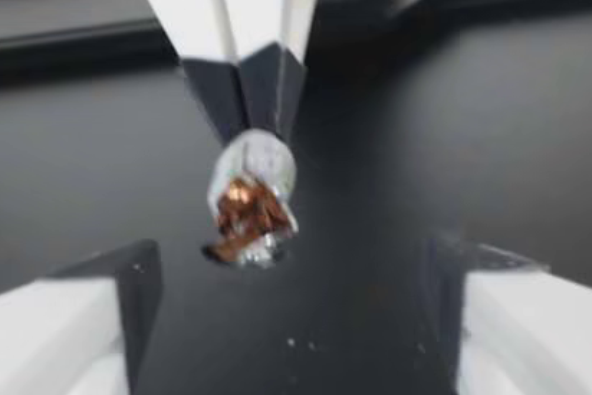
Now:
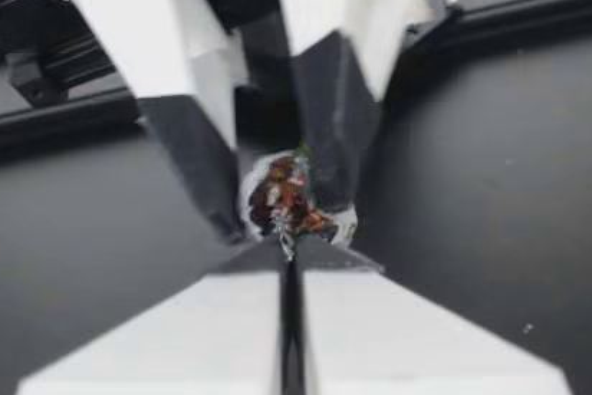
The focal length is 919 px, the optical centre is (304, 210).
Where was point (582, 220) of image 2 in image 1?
[562, 190]
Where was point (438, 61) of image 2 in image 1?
[434, 23]
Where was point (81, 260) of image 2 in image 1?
[69, 191]
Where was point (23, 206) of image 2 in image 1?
[13, 133]
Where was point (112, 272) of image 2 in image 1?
[100, 205]
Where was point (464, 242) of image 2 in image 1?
[447, 202]
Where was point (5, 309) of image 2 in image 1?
out of view
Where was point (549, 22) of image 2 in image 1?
out of view
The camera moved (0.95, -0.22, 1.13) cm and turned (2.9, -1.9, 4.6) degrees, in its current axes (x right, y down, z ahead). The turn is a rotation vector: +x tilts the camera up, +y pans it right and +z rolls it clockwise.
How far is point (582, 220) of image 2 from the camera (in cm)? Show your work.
Match in image 1: (562, 190)
Lens distortion: small
Without the rotation = (562, 190) rotated by (-2.9, 1.9, -4.6) degrees = (594, 214)
Disparity in x = 594 − 582 = 12 px
Pixels from centre = 594 − 304 = 290 px
Depth = (focal length × move right − pixels from centre × move ahead) ÷ disparity = (919 × 0.95 − 290 × 1.13) ÷ 12 = (873.05 − 327.7) ÷ 12 = 545.35 ÷ 12 = 45.4 cm
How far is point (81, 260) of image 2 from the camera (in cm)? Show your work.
Match in image 1: (69, 191)
Lens distortion: small
Without the rotation = (69, 191) rotated by (-2.9, 1.9, -4.6) degrees = (102, 255)
Disparity in x = 102 − 81 = 21 px
Pixels from centre = 102 − 304 = -202 px
Depth = (focal length × move right − pixels from centre × move ahead) ÷ disparity = (919 × 0.95 − (-202) × 1.13) ÷ 21 = (873.05 − (-228.26)) ÷ 21 = 1101.31 ÷ 21 = 52.4 cm
